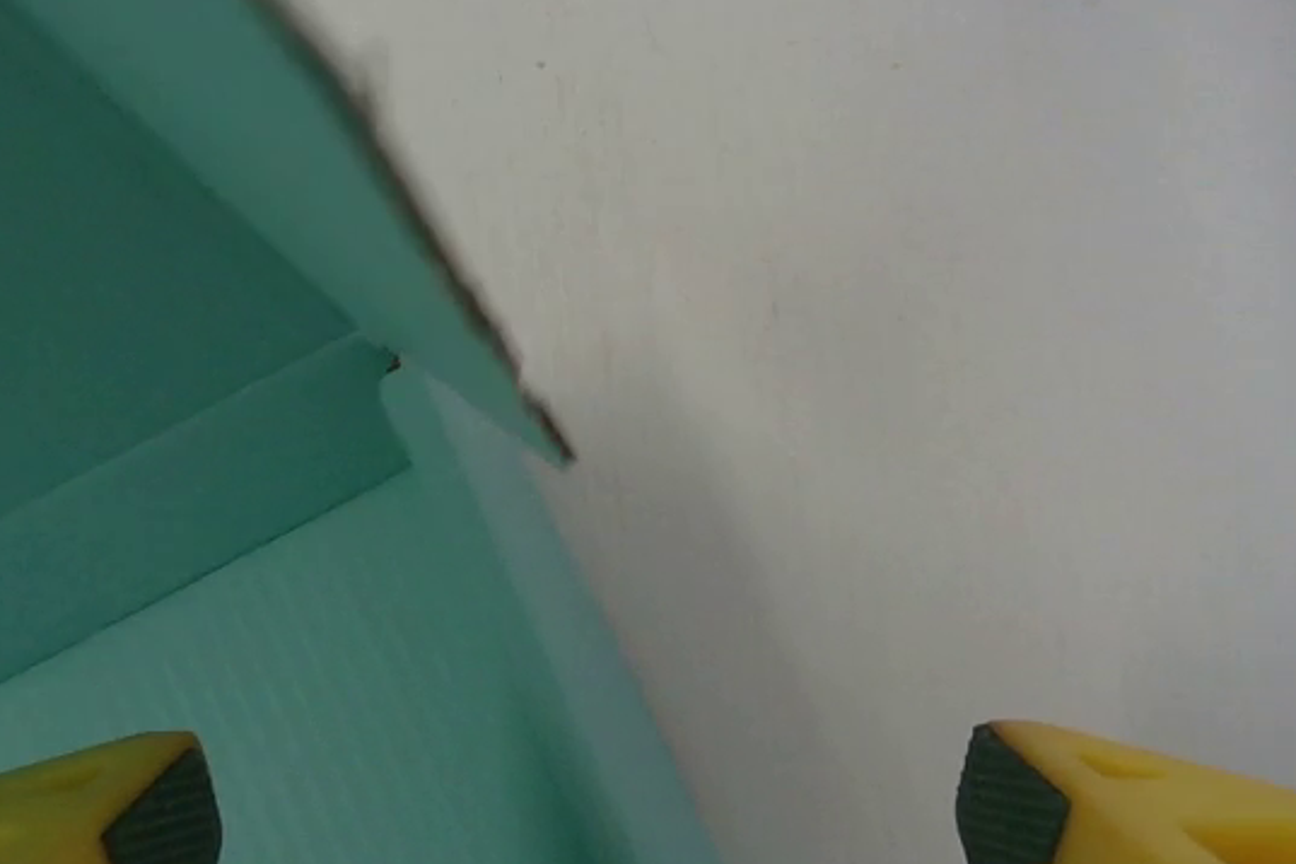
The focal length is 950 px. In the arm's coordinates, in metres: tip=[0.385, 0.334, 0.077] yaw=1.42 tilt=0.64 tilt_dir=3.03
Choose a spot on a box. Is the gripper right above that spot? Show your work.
Box: at (259, 491)
Going straight down, the gripper lands at: (603, 711)
Offset right in the picture ~ -0.051 m
Offset up in the picture ~ 0.033 m
Picture right, in the arm's axes = (cos(yaw), sin(yaw)) = (cos(1.42), sin(1.42)) = (0.150, 0.989)
Picture up, in the arm's axes = (-sin(yaw), cos(yaw)) = (-0.989, 0.150)
Move = offset right * picture right + offset up * picture up = -0.051 * (0.150, 0.989) + 0.033 * (-0.989, 0.150) = (-0.040, -0.045) m
Target = tip + move = (0.385, 0.334) + (-0.040, -0.045) = (0.345, 0.289) m
Length of the move = sqrt((-0.040)**2 + (-0.045)**2) = 0.060 m
Lined up (within 0.02 m)? 0.060 >= 0.02, so no
